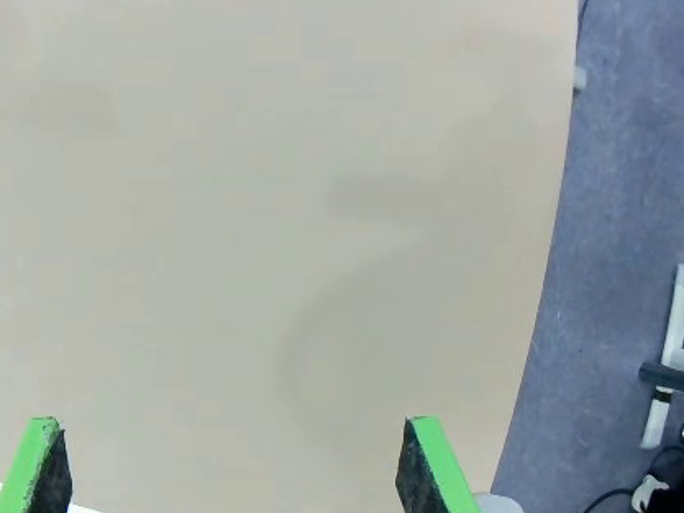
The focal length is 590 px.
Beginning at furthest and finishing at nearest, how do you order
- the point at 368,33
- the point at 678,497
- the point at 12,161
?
the point at 678,497
the point at 368,33
the point at 12,161

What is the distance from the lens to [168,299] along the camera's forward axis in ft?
1.35

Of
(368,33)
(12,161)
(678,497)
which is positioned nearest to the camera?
(12,161)

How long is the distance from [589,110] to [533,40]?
1124 millimetres

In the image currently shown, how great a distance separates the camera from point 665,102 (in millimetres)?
1498

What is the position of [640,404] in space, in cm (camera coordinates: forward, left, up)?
(145.1, -82.5, -38.9)

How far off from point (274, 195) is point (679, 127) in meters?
1.53

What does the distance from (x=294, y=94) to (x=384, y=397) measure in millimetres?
235

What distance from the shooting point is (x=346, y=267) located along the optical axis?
1.418ft

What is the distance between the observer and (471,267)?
1.470 feet

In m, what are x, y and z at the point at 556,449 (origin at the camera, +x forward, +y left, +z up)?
(1.407, -0.562, -0.488)

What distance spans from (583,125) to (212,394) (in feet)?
4.39

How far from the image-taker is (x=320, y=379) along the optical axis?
42.8cm

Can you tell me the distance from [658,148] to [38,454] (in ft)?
5.62

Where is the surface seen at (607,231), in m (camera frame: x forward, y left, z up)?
(1.447, -0.696, 0.068)

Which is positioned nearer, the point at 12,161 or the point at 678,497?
the point at 12,161

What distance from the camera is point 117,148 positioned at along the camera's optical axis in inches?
15.99

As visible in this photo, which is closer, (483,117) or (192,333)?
(192,333)

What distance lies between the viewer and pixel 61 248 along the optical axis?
39.9cm

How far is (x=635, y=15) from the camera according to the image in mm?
1496

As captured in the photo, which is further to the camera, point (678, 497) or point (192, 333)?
point (678, 497)

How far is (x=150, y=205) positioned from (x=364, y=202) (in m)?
0.16

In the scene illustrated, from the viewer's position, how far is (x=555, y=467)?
140.5 cm
